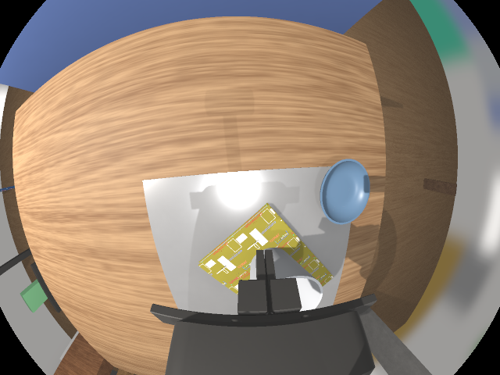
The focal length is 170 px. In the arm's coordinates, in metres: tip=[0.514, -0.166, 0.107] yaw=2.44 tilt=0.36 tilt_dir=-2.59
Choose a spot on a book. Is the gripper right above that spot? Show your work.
Book: at (253, 237)
Where the gripper would land: (246, 210)
Offset right in the image ≈ 0.008 m
Offset up in the image ≈ -0.038 m
Image right, in the arm's axes = (cos(yaw), sin(yaw)) = (cos(2.44), sin(2.44)) = (-0.764, 0.645)
Image up, in the arm's axes = (-sin(yaw), cos(yaw)) = (-0.645, -0.764)
Move = offset right * image right + offset up * image up = 0.008 * (-0.764, 0.645) + (-0.038) * (-0.645, -0.764) = (0.018, 0.034) m
New position = tip + move = (0.514, -0.166) + (0.018, 0.034) = (0.532, -0.132) m
Distance to move = sqrt(0.018^2 + 0.034^2) = 0.038 m
Lined up (within 0.02 m)? 0.038 >= 0.02, so no
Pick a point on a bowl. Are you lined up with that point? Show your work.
Bowl: at (344, 191)
Where the gripper would land: (246, 210)
Offset right in the image ≈ 0.155 m
Offset up in the image ≈ 0.021 m
Image right, in the arm's axes = (cos(yaw), sin(yaw)) = (cos(2.44), sin(2.44)) = (-0.764, 0.645)
Image up, in the arm's axes = (-sin(yaw), cos(yaw)) = (-0.645, -0.764)
Move = offset right * image right + offset up * image up = 0.155 * (-0.764, 0.645) + 0.021 * (-0.645, -0.764) = (-0.132, 0.084) m
New position = tip + move = (0.514, -0.166) + (-0.132, 0.084) = (0.382, -0.082) m
Distance to move = sqrt((-0.132)^2 + 0.084^2) = 0.156 m
Lined up (within 0.02 m)? 0.156 >= 0.02, so no
